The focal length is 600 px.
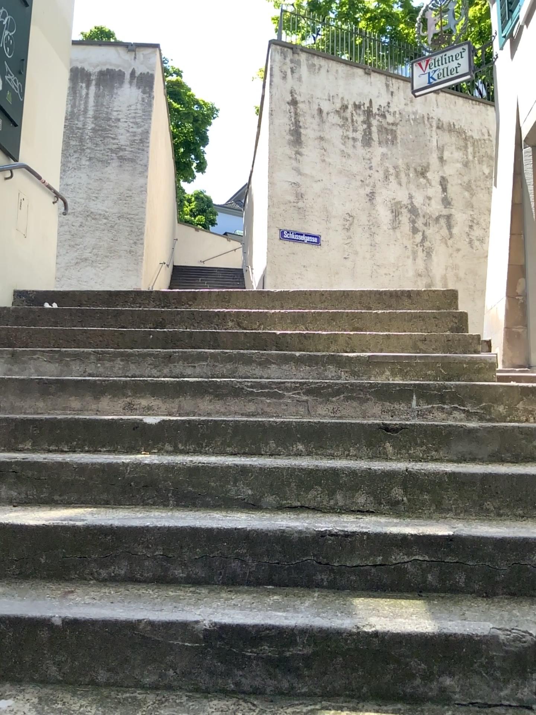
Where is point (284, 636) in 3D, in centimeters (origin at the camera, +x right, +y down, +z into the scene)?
(4, 66, 140)

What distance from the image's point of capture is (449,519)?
6.01 feet

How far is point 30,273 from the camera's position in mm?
4227

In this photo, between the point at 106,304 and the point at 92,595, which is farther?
the point at 106,304

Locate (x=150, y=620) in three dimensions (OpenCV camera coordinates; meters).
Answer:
(-0.28, 0.63, 1.41)

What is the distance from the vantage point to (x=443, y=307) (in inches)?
143

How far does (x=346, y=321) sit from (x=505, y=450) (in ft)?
4.79

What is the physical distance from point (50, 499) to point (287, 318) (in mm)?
1941

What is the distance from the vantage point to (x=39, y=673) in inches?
55.7

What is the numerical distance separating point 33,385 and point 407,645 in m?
2.12

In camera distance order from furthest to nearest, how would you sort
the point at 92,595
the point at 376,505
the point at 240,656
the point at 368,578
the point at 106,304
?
1. the point at 106,304
2. the point at 376,505
3. the point at 368,578
4. the point at 92,595
5. the point at 240,656

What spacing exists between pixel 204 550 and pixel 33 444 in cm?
96

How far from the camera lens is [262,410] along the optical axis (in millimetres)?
2559

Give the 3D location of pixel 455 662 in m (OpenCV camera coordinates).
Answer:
(0.43, 0.71, 1.37)

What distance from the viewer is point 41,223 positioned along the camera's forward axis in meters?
4.31

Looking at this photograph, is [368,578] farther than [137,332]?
No

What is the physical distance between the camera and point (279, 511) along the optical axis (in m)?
1.91

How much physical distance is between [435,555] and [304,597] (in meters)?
0.40

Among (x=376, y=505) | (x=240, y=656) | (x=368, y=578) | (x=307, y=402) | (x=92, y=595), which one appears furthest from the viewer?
(x=307, y=402)

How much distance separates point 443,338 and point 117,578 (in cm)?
224

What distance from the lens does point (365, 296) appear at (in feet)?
12.7

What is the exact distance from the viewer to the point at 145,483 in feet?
6.80
